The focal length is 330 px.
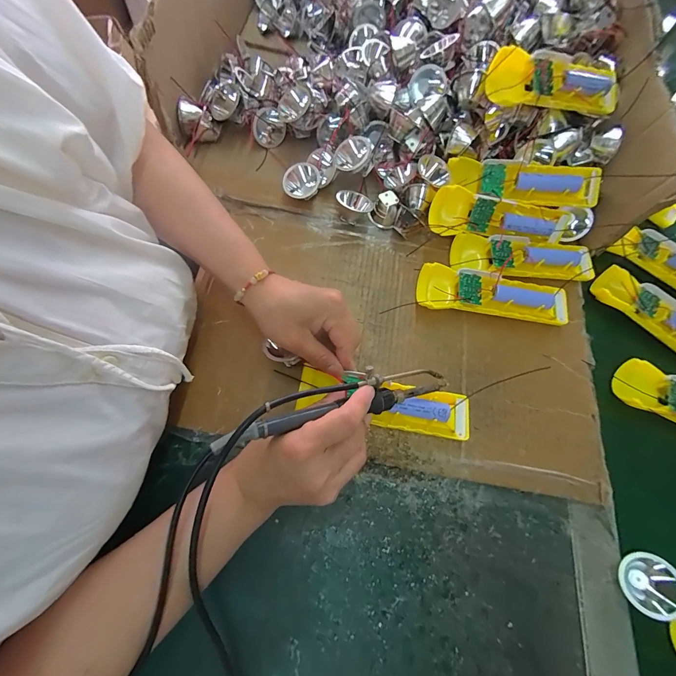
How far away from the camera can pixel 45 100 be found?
0.156 meters

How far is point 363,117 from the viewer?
39.2 cm

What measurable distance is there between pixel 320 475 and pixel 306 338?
11.0 cm

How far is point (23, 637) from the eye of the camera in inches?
7.28

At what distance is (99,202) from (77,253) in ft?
0.133

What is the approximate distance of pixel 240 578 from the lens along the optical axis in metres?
0.271

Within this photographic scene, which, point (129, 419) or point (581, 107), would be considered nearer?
point (129, 419)

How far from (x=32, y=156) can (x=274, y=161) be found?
29.5 centimetres

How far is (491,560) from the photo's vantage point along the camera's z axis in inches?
11.29

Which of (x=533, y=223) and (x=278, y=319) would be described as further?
(x=533, y=223)

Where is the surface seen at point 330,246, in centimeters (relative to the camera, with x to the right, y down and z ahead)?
(-0.9, -10.9, 39.4)

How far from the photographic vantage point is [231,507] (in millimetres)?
245

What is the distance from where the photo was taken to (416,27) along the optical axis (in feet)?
1.277

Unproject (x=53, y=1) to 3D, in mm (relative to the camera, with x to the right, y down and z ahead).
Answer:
(-170, -201, 192)

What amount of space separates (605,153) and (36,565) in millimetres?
596

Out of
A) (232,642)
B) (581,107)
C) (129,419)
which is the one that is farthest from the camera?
(581,107)

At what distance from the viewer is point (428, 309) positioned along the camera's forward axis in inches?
14.56

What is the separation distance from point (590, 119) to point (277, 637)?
0.579 metres

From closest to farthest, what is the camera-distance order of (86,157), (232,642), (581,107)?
(86,157) → (232,642) → (581,107)

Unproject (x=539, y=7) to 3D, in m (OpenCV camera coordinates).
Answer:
(0.225, -0.370, 0.373)

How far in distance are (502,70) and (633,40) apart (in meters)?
0.173

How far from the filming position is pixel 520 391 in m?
0.338
